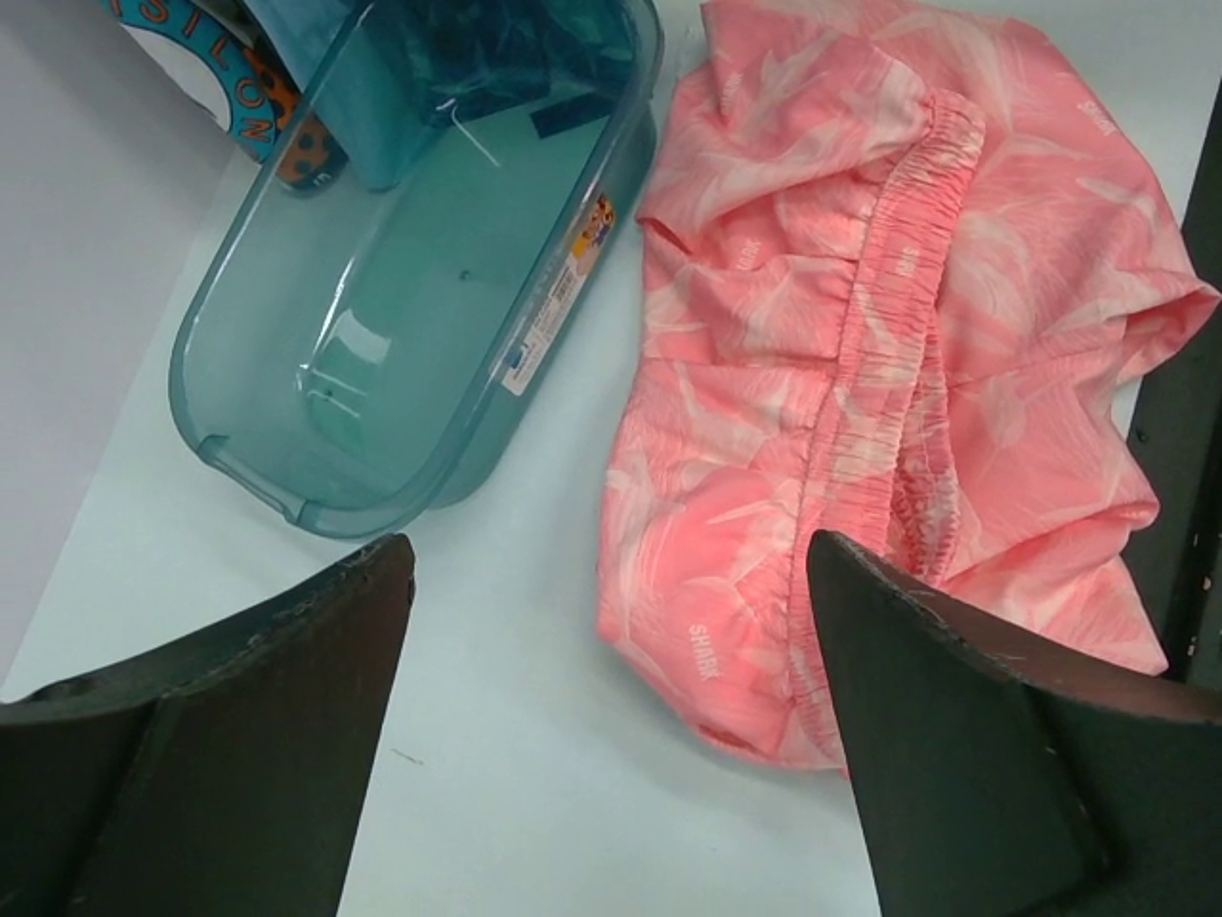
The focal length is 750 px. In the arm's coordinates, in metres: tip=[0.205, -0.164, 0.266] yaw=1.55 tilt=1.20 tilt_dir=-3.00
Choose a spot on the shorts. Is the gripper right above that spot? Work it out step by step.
Shorts: at (898, 325)
Going straight down, the gripper lands at: (790, 624)
Offset right in the picture ≈ 0.059 m
Offset up in the picture ≈ 0.142 m
Picture right, in the arm's axes = (cos(yaw), sin(yaw)) = (cos(1.55), sin(1.55)) = (0.021, 1.000)
Picture up, in the arm's axes = (-sin(yaw), cos(yaw)) = (-1.000, 0.021)
Move = offset right × picture right + offset up × picture up = 0.059 × (0.021, 1.000) + 0.142 × (-1.000, 0.021) = (-0.141, 0.062) m
Target = tip + move = (0.205, -0.164) + (-0.141, 0.062) = (0.064, -0.102) m
Distance to move = √((-0.141)² + 0.062²) = 0.154 m
Lined up (within 0.02 m)? 0.154 ≥ 0.02, so no
